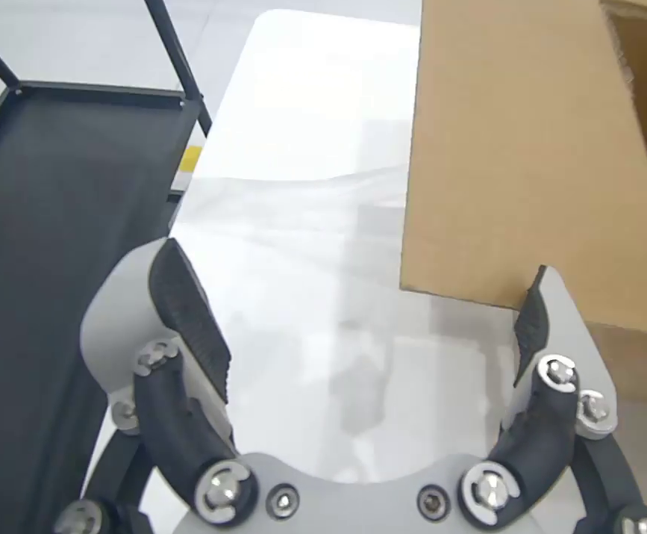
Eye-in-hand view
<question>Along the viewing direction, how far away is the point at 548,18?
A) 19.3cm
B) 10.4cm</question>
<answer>A)</answer>
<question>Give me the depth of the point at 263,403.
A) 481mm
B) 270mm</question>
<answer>B)</answer>
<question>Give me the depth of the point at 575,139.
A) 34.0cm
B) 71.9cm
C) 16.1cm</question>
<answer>C)</answer>
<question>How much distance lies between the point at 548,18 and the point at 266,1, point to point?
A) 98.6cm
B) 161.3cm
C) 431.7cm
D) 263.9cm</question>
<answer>B)</answer>
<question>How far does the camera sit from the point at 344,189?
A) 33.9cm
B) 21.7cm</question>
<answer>A)</answer>
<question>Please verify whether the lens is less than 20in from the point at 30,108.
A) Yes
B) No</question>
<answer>B)</answer>
